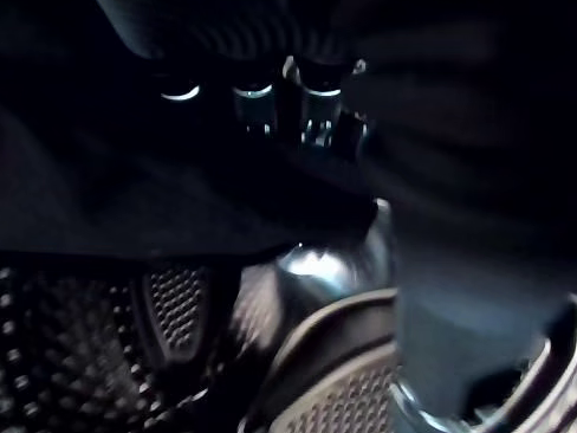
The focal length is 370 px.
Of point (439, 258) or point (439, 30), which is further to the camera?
point (439, 258)

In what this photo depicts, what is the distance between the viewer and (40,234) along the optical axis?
0.313 feet

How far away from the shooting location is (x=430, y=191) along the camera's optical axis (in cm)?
6.3

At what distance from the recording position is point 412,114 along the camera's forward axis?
2.29 inches

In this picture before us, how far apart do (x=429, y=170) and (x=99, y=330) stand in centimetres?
39.5

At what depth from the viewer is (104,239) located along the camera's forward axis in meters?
0.10

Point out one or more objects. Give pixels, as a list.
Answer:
- drum [31,366]

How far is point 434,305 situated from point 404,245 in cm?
1.9

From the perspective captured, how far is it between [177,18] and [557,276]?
0.261ft

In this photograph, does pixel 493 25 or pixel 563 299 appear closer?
pixel 493 25

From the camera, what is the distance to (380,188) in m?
0.07

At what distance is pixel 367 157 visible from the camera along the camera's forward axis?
0.07 metres

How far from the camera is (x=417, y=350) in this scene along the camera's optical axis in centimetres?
9.5

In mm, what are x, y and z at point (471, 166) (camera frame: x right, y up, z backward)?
(29, 8, -57)

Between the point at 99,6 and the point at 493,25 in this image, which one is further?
the point at 99,6

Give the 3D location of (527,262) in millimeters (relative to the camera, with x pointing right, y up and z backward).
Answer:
(44, -8, -65)

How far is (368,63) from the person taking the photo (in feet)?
0.22

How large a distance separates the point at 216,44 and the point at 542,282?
2.87 inches
